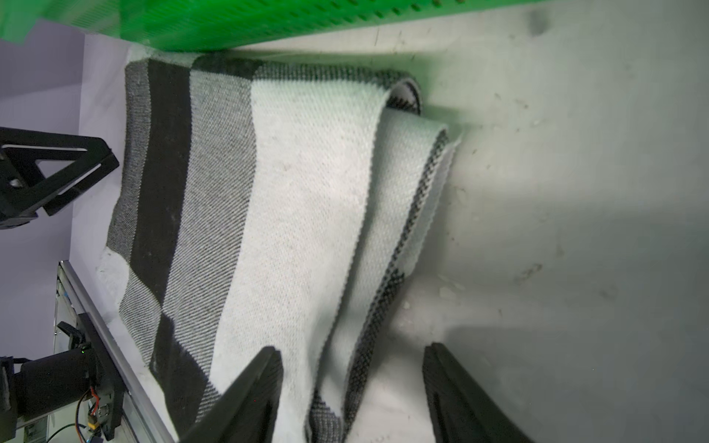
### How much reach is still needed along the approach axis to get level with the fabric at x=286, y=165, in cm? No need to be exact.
5 centimeters.

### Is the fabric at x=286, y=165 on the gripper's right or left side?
Left.

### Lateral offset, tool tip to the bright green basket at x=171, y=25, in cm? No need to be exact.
Left by 11 centimeters.

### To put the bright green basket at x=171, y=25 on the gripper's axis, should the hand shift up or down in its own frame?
Up.

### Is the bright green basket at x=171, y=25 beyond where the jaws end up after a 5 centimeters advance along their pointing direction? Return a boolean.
True

